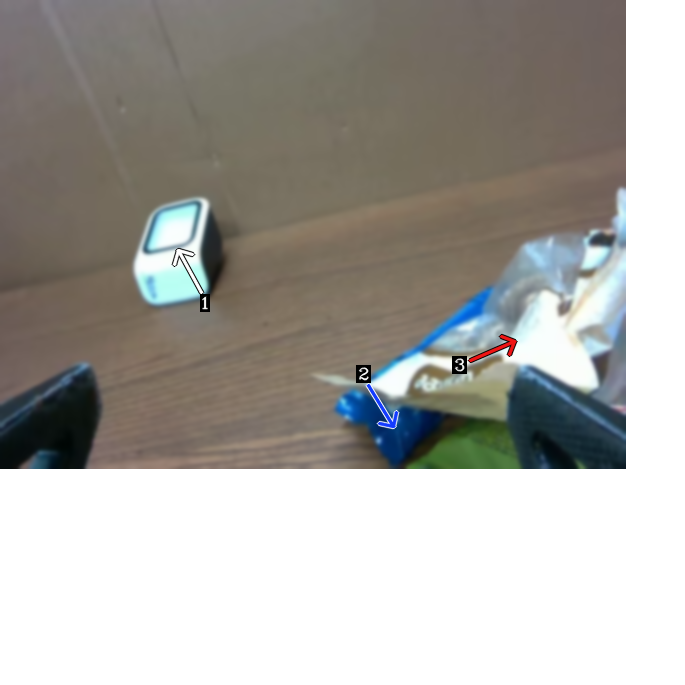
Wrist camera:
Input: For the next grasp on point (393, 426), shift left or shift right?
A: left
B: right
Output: B
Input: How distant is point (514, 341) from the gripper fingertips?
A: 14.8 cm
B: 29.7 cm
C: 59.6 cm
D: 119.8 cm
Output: A
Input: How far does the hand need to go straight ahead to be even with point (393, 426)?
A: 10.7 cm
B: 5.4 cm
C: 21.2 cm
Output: A
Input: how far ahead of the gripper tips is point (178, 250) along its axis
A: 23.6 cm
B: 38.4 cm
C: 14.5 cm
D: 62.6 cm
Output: B
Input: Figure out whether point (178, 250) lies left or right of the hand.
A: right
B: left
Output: B
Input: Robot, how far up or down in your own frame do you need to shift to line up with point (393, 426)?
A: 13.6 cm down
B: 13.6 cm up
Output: A
